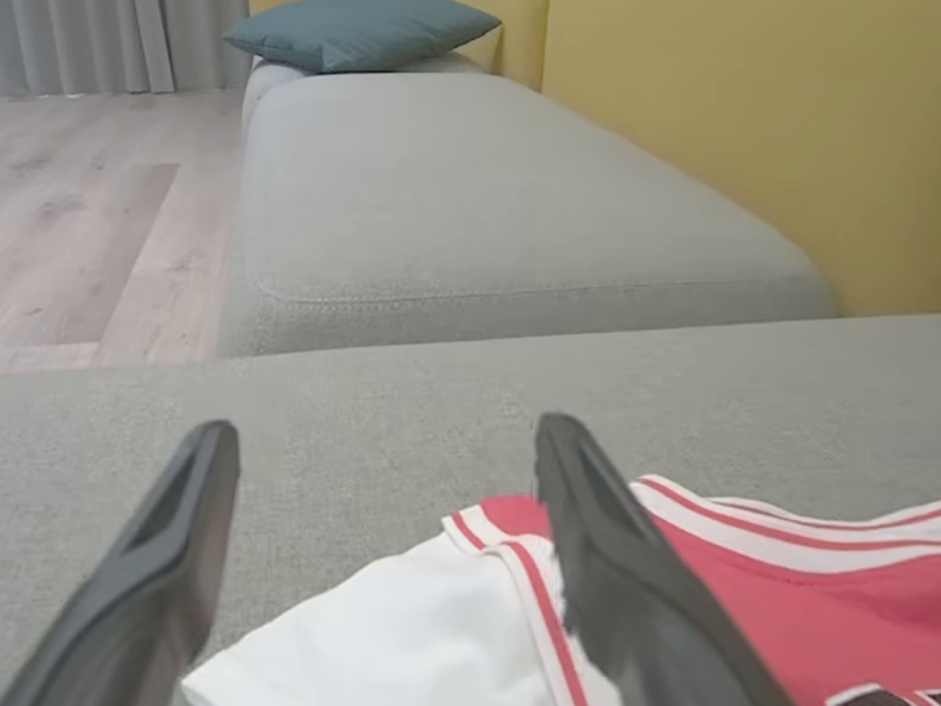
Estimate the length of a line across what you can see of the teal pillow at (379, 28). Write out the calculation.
True size ≈ 64.8 cm
Edges: (225, 35), (497, 24)
Size in the image = √((497 − 225)² + (35 − 24)²) = 272 px
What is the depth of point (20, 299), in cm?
144.8
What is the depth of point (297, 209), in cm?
77.0
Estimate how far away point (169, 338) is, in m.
1.31
